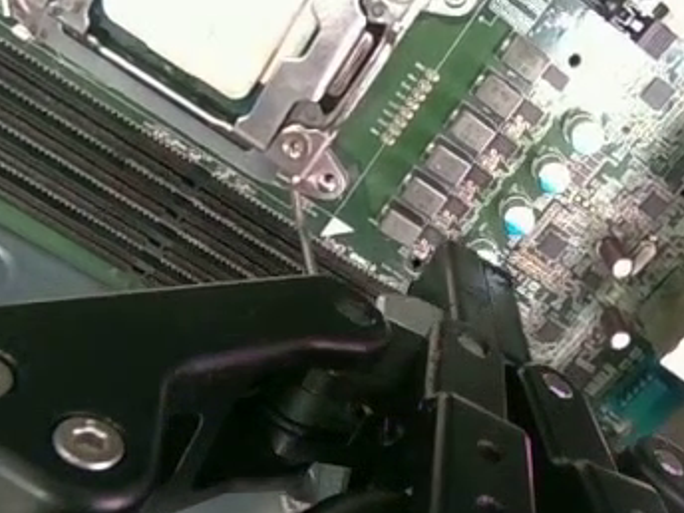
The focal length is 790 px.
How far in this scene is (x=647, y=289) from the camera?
21.5 centimetres

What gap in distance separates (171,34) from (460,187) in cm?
8.0

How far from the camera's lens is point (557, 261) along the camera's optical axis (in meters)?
0.215

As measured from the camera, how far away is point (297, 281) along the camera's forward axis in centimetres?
11.1

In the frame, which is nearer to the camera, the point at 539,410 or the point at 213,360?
the point at 213,360

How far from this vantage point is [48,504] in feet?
0.213

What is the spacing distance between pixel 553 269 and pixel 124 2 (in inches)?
5.03

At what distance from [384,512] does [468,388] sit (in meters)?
0.027

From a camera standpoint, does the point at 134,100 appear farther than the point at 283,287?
Yes

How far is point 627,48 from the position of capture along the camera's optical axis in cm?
19.1

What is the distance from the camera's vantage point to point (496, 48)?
19.4 centimetres

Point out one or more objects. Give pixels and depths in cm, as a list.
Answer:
- metal-framed socket [342, 78]: 19.7 cm

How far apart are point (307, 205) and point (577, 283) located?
78 millimetres

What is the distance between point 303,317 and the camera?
0.342 ft

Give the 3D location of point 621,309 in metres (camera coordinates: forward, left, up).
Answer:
(0.218, -0.080, -0.015)

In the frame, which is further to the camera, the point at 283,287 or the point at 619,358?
the point at 619,358

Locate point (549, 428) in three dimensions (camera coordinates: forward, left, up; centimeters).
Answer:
(10.7, -2.9, -2.4)

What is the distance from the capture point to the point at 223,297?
0.331ft
